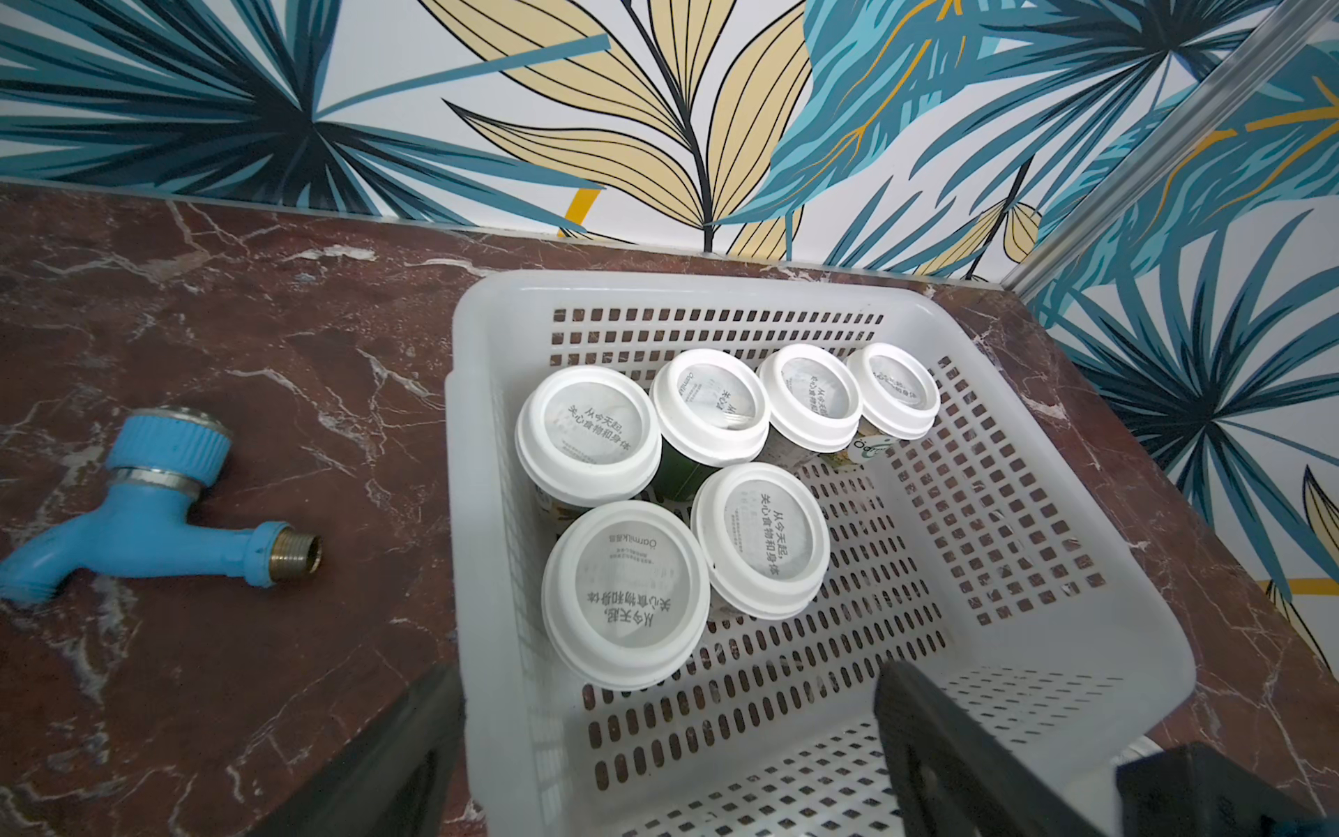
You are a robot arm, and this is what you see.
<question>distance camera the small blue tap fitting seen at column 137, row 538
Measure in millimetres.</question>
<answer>201 mm</answer>
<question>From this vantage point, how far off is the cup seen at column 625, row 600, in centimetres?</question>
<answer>19.6 cm</answer>
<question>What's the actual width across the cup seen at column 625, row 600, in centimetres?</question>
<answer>6.9 cm</answer>
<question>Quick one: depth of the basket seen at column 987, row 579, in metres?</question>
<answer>0.321 m</answer>
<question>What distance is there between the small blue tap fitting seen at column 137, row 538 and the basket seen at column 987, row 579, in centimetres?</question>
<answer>46.6 cm</answer>
